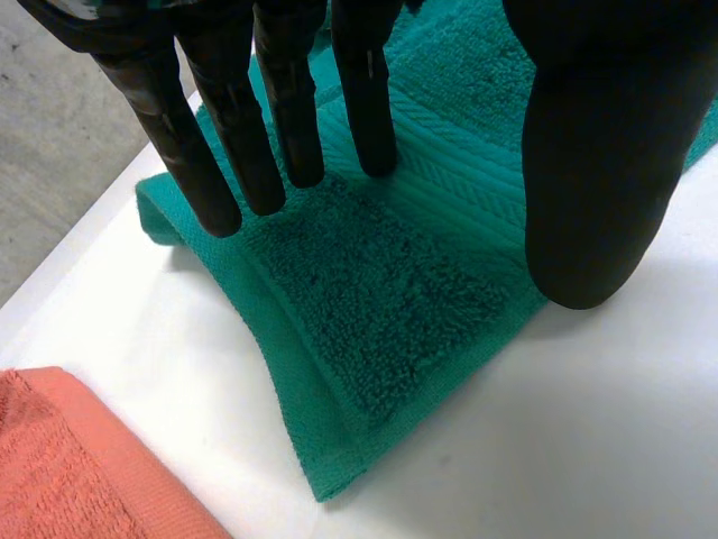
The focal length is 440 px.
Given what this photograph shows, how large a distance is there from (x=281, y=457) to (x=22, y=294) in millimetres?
482

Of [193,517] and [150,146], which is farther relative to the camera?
[150,146]

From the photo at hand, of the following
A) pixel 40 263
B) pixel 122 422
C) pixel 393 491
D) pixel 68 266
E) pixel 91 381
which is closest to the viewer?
pixel 393 491

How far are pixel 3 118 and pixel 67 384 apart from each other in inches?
17.73

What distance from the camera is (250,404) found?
0.467 ft

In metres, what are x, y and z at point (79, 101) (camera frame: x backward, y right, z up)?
(-0.556, -0.358, 0.219)

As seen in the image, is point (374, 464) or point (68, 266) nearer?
point (374, 464)

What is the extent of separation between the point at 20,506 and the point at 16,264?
0.435 meters

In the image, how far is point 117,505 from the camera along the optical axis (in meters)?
0.139

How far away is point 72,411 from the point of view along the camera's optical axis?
196 millimetres

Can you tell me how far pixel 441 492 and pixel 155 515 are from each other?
8.7 centimetres

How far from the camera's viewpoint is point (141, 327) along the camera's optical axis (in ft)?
0.727

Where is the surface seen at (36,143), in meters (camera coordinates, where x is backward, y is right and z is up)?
(-0.520, -0.386, 0.155)

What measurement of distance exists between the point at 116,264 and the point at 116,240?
0.151ft

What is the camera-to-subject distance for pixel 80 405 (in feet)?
0.643

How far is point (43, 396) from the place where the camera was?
21.3 cm

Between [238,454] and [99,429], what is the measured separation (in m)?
0.082

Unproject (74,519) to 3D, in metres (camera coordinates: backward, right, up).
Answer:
(-0.147, -0.096, -0.083)

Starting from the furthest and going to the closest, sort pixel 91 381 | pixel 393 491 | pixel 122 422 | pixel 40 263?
pixel 40 263 > pixel 91 381 > pixel 122 422 > pixel 393 491

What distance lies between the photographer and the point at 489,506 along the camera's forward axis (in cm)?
8.7

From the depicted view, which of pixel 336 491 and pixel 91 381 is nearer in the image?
pixel 336 491

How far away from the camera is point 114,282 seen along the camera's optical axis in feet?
0.921

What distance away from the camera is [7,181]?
49.8cm
